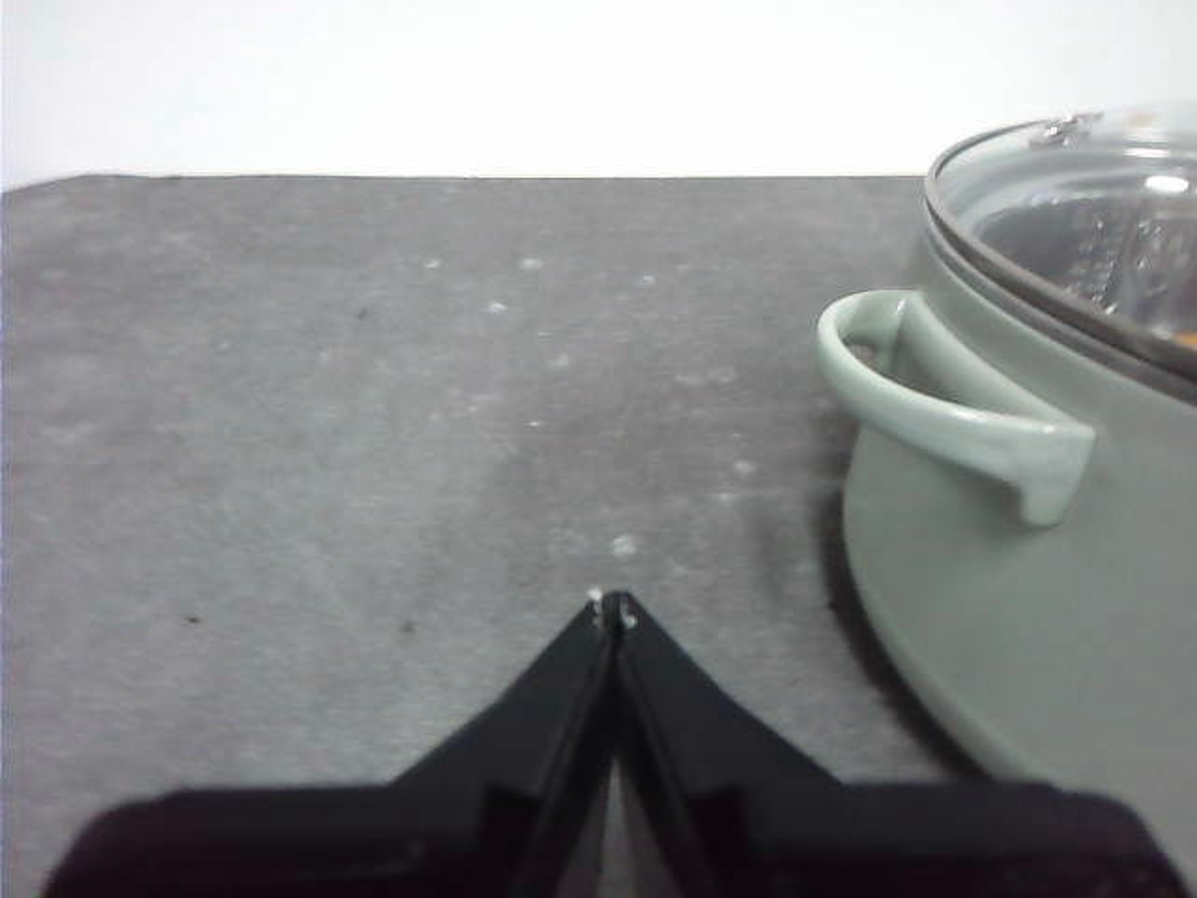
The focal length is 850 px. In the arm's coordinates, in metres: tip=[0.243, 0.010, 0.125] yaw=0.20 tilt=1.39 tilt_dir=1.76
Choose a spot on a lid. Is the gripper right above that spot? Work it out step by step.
Lid: at (1074, 210)
Going straight down, the gripper lands: below the image
Offset right in the image ≈ 0.159 m
Offset up in the image ≈ 0.205 m
Image right, in the arm's axes = (cos(yaw), sin(yaw)) = (cos(0.20), sin(0.20)) = (0.980, 0.199)
Image up, in the arm's axes = (-sin(yaw), cos(yaw)) = (-0.199, 0.980)
Move = offset right × image right + offset up × image up = 0.159 × (0.980, 0.199) + 0.205 × (-0.199, 0.980) = (0.115, 0.233) m
New position = tip + move = (0.243, 0.010) + (0.115, 0.233) = (0.358, 0.243) m
Distance to move = √(0.115² + 0.233²) = 0.260 m
Lined up (within 0.02 m)? 0.260 ≥ 0.02, so no
